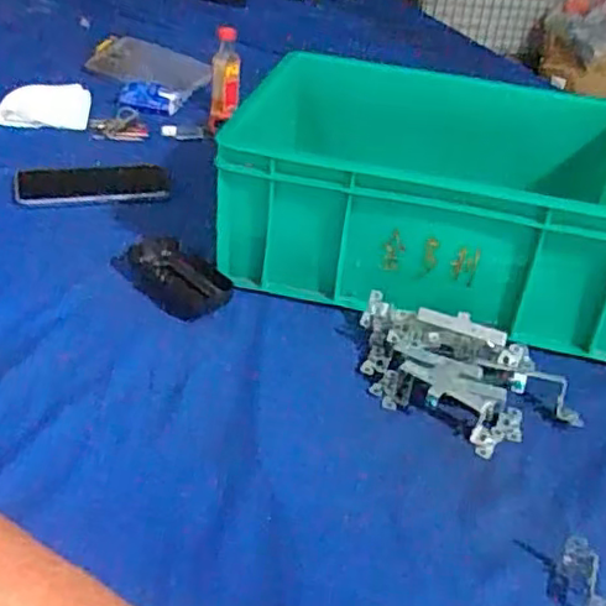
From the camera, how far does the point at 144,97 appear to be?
993 millimetres

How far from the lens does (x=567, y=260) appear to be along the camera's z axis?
1.965ft

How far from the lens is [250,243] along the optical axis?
0.652m

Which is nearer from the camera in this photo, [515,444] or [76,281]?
[515,444]

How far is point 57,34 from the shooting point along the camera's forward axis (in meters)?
1.320

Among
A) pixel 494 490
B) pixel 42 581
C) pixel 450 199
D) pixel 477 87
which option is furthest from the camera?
pixel 477 87

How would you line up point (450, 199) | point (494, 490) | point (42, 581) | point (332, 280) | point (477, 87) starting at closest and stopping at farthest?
point (42, 581), point (494, 490), point (450, 199), point (332, 280), point (477, 87)

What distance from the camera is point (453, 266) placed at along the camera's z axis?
0.627m

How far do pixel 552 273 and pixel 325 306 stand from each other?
0.647ft

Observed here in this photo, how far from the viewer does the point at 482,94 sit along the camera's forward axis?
0.812 metres

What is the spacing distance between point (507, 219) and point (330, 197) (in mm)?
146

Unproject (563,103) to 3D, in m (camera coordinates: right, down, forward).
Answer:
(0.290, -0.222, 0.799)

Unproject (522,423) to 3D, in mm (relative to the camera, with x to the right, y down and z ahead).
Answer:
(167, 91, 563)

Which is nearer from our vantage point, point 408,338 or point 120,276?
point 408,338

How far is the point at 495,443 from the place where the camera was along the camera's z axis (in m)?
0.546

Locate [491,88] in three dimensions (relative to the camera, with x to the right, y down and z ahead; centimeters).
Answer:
(21.2, -24.1, 80.7)

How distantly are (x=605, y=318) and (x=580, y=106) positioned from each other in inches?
11.69

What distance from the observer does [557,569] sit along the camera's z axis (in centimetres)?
45.3

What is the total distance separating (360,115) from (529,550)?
1.785 feet

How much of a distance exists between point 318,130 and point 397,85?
10.4 centimetres

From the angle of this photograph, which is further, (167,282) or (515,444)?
(167,282)

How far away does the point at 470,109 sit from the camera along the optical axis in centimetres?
83.1

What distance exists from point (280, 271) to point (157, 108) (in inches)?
17.62
